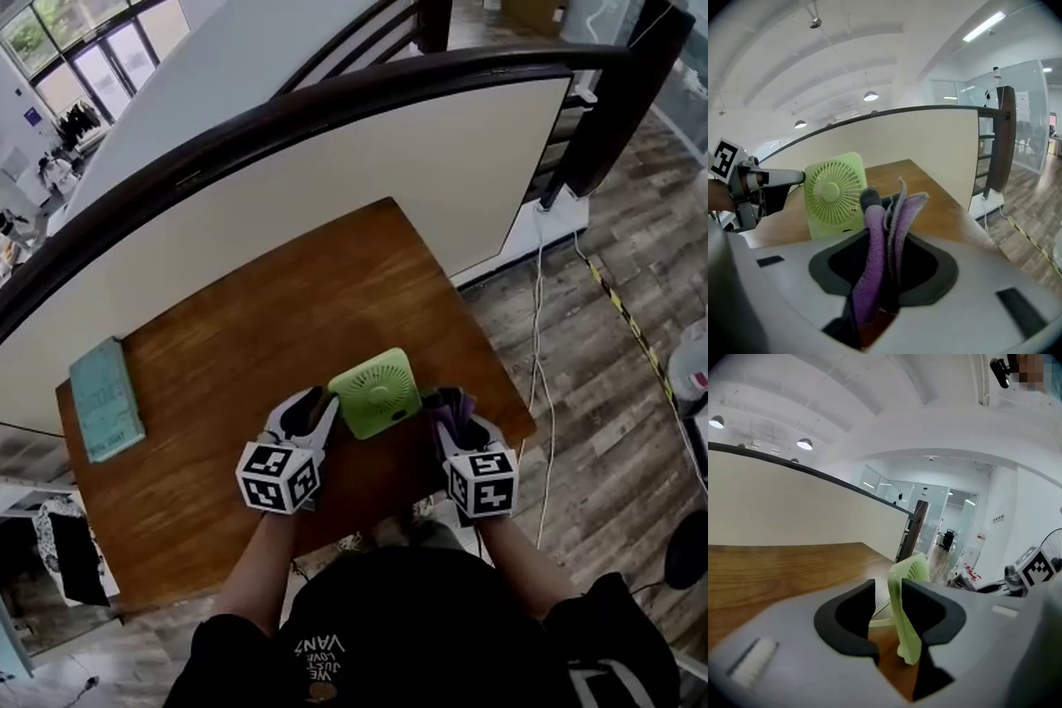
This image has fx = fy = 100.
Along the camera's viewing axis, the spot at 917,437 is 1487 millimetres out.
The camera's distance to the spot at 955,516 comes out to 3560 millimetres.
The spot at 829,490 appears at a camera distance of 365 millimetres.
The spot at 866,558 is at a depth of 422 millimetres.
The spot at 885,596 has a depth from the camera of 246 millimetres.
